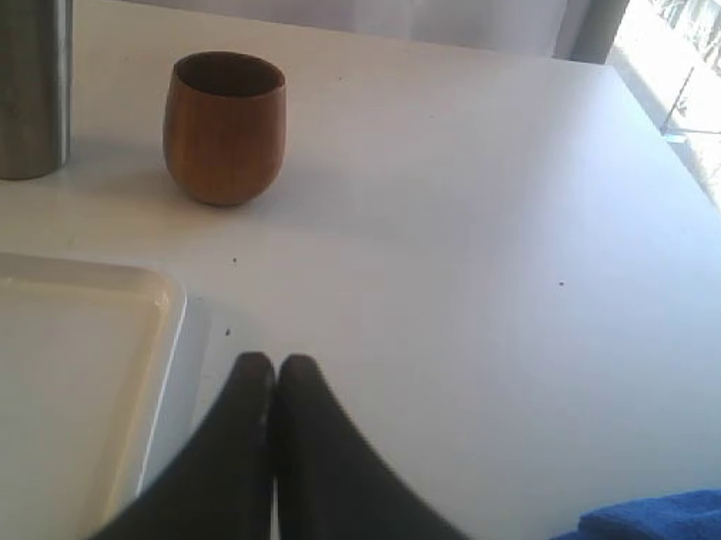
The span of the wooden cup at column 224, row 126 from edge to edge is 71 millimeters.
